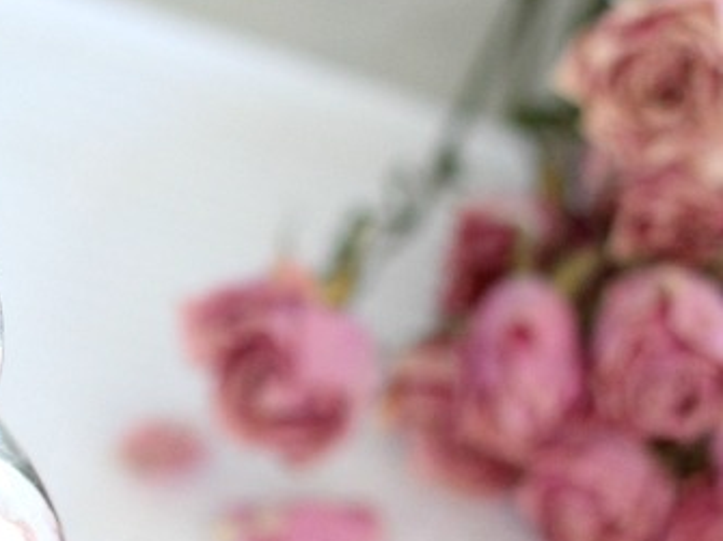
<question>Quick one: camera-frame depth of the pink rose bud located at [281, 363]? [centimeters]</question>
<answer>58.1 centimeters or so.</answer>
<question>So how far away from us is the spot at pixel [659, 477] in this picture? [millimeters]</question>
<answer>574 millimeters, roughly.</answer>
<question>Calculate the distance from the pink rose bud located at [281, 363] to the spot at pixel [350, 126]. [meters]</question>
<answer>About 0.085 meters, straight-line.</answer>
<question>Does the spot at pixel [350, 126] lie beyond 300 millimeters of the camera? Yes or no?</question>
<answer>yes</answer>
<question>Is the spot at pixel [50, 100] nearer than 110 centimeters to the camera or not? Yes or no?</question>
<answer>yes</answer>
